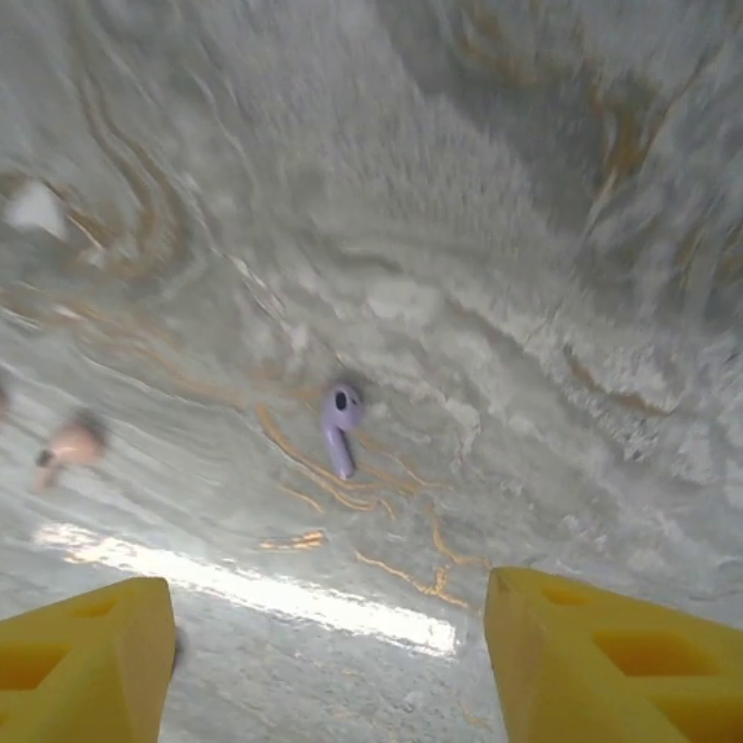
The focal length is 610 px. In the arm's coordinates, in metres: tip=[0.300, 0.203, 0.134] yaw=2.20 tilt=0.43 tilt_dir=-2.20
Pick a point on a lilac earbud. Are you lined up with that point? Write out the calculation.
Lilac earbud: pixel (342, 406)
Going straight down, the gripper lands at: (373, 464)
Gap right in the picture ~ -0.008 m
Gap up in the picture ~ 0.021 m
Picture right, in the arm's axes = (cos(yaw), sin(yaw)) = (cos(2.20), sin(2.20)) = (-0.589, 0.808)
Picture up, in the arm's axes = (-sin(yaw), cos(yaw)) = (-0.808, -0.589)
Move = gap right * picture right + gap up * picture up = -0.008 * (-0.589, 0.808) + 0.021 * (-0.808, -0.589) = (-0.012, -0.019) m
New position = tip + move = (0.300, 0.203) + (-0.012, -0.019) = (0.288, 0.184) m
Length of the move = sqrt((-0.012)**2 + (-0.019)**2) = 0.022 m
Lined up (within 0.02 m)? 0.022 >= 0.02, so no
